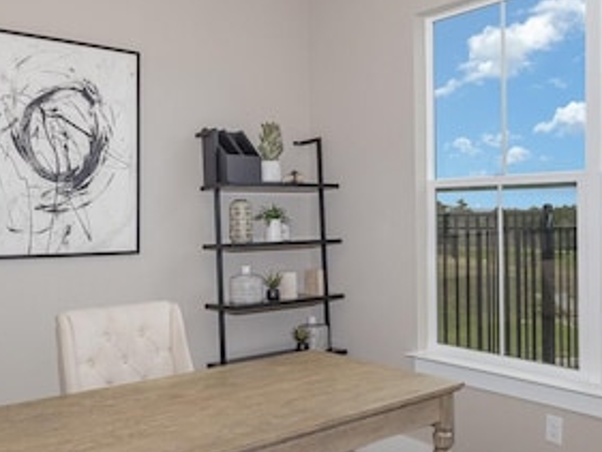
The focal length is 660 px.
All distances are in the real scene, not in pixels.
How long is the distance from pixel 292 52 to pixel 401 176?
107cm

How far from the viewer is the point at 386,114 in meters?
3.47

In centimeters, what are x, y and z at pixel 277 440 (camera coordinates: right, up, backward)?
(-6, -55, -169)

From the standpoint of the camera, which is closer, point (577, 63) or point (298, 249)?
point (577, 63)

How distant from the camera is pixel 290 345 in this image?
3.80 m

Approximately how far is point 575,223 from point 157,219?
1950 millimetres

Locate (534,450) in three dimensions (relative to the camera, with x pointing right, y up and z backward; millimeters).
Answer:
(990, -955, -2832)

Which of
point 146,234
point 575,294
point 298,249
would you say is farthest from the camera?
point 298,249

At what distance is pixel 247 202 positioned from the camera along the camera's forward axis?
3609 mm

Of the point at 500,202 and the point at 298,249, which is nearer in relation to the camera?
the point at 500,202

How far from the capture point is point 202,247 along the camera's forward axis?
3.45 metres

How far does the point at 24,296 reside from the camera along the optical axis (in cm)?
289

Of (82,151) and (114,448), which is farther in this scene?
(82,151)

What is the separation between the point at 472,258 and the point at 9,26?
2378 mm

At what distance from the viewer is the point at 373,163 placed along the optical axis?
3.56 meters

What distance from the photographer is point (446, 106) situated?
333 centimetres

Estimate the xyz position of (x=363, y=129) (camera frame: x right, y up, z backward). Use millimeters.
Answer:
(338, 530, -3612)

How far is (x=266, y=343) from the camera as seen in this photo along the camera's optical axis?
374 cm

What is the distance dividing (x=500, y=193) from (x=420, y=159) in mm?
450

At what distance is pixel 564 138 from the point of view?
9.31 feet

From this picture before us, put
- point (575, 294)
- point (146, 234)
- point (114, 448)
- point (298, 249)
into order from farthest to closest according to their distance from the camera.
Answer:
point (298, 249) → point (146, 234) → point (575, 294) → point (114, 448)

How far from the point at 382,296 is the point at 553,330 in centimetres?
93

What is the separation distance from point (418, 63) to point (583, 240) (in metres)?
1.21
